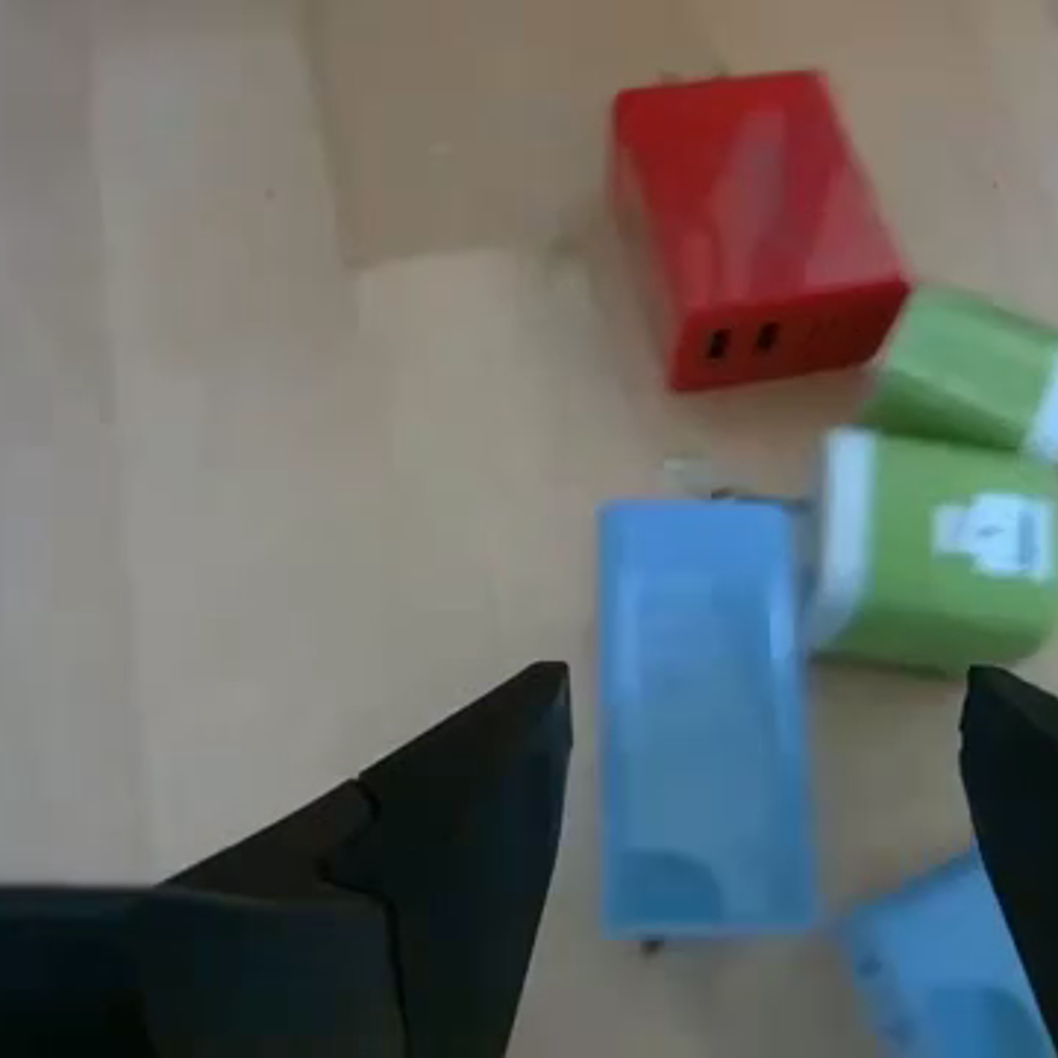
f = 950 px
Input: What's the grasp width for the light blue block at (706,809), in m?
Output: approx. 0.026 metres
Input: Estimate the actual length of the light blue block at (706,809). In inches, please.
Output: approx. 2.2 inches
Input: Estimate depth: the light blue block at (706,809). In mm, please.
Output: approx. 115 millimetres
